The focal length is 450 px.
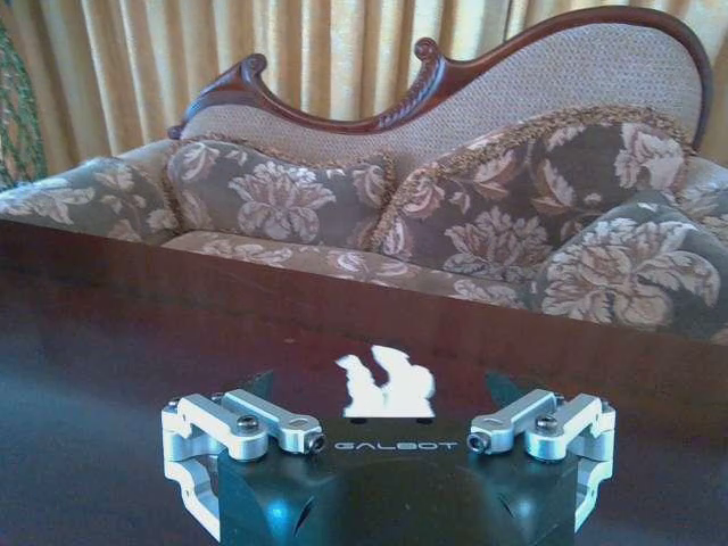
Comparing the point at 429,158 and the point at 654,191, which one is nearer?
the point at 654,191

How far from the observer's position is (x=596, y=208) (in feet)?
3.61

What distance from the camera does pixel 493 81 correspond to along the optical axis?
51.34 inches

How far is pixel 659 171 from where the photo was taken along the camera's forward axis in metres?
1.06

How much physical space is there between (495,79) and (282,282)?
3.954 feet

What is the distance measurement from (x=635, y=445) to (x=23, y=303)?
1.295ft

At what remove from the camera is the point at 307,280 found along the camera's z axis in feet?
1.18

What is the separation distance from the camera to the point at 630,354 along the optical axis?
300 mm

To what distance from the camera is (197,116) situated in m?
1.55

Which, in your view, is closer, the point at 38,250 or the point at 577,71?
the point at 38,250

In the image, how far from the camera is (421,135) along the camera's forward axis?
1.40m

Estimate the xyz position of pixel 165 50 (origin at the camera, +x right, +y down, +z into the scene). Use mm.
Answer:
(-898, -1045, 2046)

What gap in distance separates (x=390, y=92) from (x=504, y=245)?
41.09 inches

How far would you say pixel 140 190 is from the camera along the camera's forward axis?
1.32 meters

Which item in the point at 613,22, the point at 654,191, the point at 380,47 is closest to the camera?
the point at 654,191

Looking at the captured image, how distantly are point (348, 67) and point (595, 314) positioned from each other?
1.53m

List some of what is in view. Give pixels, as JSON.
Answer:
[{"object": "scrap", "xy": [387, 386]}]

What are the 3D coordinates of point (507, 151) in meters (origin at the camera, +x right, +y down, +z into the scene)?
(0.385, -0.320, 1.146)
